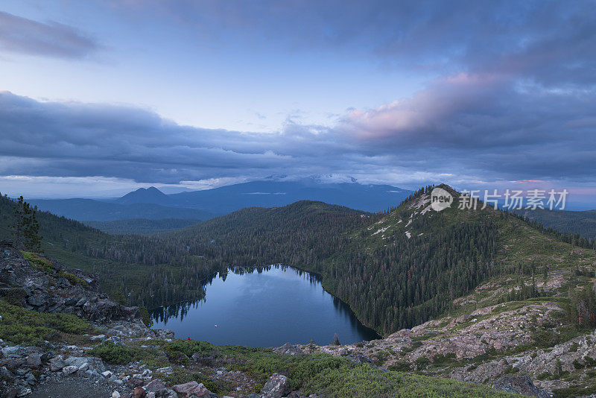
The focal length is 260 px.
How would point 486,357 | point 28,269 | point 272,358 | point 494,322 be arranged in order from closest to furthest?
point 272,358
point 28,269
point 486,357
point 494,322

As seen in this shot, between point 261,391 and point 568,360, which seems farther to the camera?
point 568,360

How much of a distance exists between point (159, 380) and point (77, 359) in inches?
300

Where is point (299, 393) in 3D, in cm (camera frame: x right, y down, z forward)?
(11, 1844, 2477)

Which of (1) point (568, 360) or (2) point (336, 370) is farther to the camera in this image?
(1) point (568, 360)

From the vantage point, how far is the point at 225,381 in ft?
90.6

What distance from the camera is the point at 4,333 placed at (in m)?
25.1

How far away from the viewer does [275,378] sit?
26672 mm

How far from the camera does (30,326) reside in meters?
28.8

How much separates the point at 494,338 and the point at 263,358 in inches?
2722

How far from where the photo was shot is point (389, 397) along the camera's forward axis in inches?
891

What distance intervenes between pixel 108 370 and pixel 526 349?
85.1 meters

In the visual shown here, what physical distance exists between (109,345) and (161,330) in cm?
3025

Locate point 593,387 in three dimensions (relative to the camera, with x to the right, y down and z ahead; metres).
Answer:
(39.12, 24.91, 34.66)

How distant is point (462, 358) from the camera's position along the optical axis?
2618 inches

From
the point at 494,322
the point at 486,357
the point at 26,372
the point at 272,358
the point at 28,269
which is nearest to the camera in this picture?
the point at 26,372

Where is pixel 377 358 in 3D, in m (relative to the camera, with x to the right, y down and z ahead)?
(22.40, 45.11, 73.88)

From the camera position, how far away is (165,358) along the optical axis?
28.9m

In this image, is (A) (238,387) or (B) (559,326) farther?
(B) (559,326)

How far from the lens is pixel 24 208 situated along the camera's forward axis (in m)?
74.3

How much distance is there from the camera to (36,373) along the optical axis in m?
20.0

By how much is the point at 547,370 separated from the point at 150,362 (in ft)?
207

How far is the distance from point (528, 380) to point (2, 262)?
250ft
